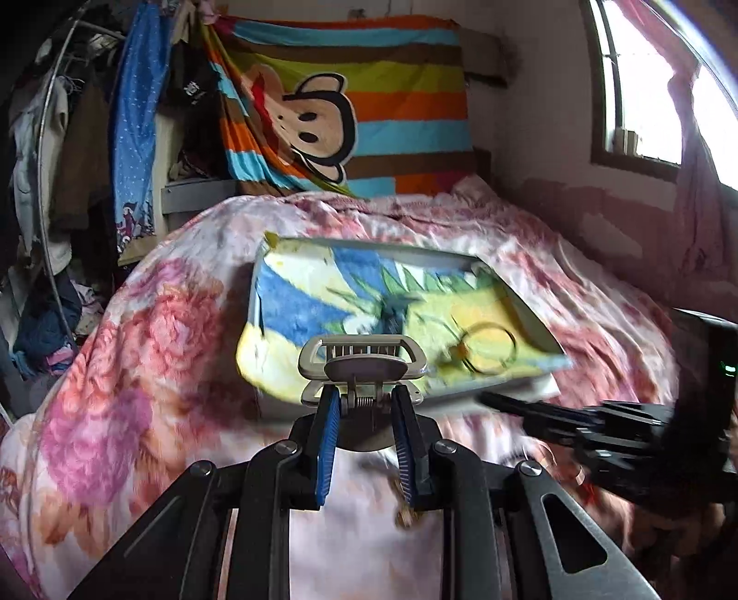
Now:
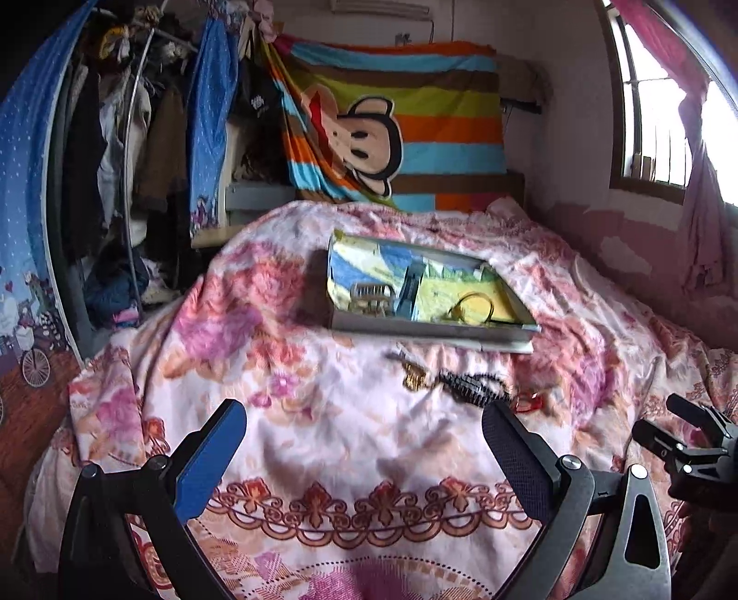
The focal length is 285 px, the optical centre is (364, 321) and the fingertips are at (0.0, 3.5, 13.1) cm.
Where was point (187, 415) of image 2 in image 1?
out of view
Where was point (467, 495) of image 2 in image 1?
out of view
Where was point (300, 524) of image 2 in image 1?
out of view
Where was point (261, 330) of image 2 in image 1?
[146, 448]
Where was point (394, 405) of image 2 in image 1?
[384, 566]
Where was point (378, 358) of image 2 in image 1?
[347, 475]
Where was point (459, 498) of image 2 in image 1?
out of view
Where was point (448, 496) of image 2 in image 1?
out of view
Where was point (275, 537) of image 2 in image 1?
out of view
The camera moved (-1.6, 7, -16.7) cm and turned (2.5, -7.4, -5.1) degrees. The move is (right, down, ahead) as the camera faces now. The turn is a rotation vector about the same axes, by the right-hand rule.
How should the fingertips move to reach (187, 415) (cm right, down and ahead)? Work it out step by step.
Match in image 1: out of view, so can't triangulate
Estimated depth ≈ 20.3 cm
Right of the camera ≈ -15.3 cm
Down from the camera ≈ 8.1 cm
From the fingertips = (right, down, depth) - fingertips = (-15.3, 8.1, 20.3) - (0.0, 3.5, 13.1) = (-15.3, 4.6, 7.2) cm
Between the fingers? no
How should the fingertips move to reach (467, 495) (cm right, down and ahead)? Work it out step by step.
Match in image 1: out of view, so can't triangulate
Estimated depth ≈ 14.9 cm
Right of the camera ≈ 6.6 cm
Down from the camera ≈ 11.1 cm
From the fingertips = (right, down, depth) - fingertips = (6.6, 11.1, 14.9) - (0.0, 3.5, 13.1) = (6.6, 7.6, 1.8) cm
Between the fingers? no
